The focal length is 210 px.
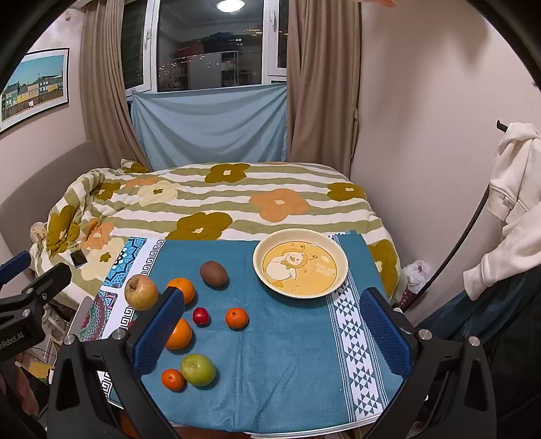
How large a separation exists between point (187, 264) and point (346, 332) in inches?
14.56

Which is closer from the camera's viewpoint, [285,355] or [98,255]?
[285,355]

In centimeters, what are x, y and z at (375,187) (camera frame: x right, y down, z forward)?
(66.9, -27.8, 118.6)

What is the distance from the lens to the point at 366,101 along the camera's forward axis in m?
1.108

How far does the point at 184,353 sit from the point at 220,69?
175.2 centimetres

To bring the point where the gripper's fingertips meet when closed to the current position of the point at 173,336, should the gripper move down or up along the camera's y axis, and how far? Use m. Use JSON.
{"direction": "down", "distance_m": 0.130}

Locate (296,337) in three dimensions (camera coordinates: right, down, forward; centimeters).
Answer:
(4.4, 18.4, 32.4)

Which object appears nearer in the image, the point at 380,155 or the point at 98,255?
the point at 98,255

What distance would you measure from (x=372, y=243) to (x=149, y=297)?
773mm

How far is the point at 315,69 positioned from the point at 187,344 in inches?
62.62

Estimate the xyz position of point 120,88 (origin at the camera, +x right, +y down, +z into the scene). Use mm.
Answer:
(-1158, -1100, 981)

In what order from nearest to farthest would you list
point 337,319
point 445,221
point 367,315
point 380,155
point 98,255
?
point 367,315 < point 337,319 < point 445,221 < point 98,255 < point 380,155

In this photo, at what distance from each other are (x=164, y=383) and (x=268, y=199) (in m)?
0.917

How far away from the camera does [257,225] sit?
0.881 m

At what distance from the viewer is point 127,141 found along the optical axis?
132.4 centimetres

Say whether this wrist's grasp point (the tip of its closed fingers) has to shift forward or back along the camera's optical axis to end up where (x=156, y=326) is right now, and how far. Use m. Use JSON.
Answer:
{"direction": "back", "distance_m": 0.052}

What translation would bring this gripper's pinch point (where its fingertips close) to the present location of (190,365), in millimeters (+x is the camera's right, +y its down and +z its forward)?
(-116, 156, 106)

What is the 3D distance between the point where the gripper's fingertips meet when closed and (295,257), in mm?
346

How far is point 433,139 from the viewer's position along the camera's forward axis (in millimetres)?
640

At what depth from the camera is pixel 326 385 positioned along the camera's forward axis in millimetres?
251

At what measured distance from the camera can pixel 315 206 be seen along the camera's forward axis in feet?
3.277

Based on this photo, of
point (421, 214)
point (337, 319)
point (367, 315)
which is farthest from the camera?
point (421, 214)

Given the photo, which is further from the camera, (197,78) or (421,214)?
(197,78)

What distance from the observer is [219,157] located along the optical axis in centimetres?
161.8

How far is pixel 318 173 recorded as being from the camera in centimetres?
128.0

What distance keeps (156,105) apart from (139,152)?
42.8cm

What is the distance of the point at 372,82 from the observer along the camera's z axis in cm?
98.1
